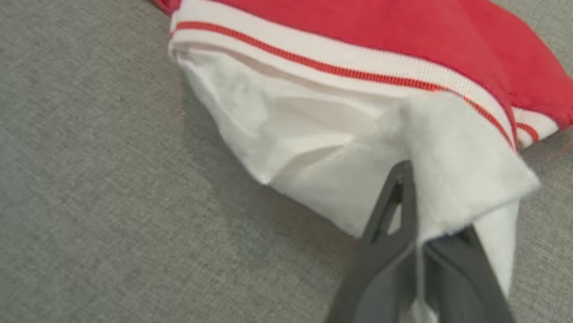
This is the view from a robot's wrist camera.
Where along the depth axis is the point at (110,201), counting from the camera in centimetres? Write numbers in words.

seventeen centimetres

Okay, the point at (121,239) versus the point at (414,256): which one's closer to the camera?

the point at (414,256)

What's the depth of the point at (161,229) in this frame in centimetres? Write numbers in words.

sixteen centimetres

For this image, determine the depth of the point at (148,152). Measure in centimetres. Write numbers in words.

seventeen centimetres

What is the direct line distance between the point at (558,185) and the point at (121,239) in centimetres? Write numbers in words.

sixteen centimetres

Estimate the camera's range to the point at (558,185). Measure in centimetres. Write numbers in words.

seventeen centimetres

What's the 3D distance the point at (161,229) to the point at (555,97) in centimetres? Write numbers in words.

fifteen centimetres

